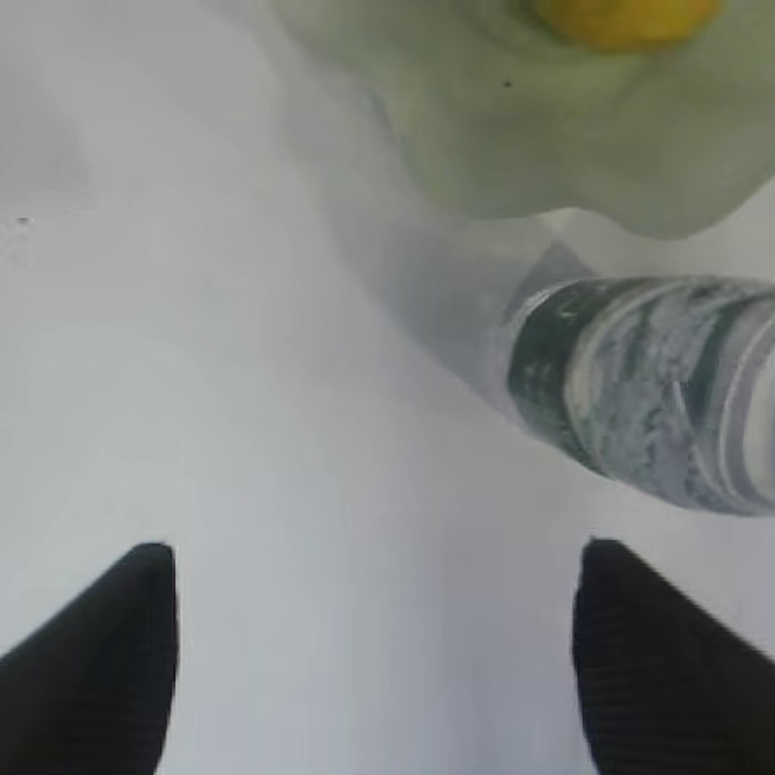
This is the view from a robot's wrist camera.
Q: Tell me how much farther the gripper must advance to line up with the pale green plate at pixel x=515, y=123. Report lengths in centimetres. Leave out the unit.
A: 20.9
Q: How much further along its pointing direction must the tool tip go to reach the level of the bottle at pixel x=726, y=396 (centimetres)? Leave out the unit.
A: 6.2
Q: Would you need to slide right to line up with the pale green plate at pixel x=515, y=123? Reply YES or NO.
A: YES
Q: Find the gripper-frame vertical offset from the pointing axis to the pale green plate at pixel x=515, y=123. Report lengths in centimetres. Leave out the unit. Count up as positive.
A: 5.1
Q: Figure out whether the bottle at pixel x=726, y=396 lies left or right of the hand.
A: right
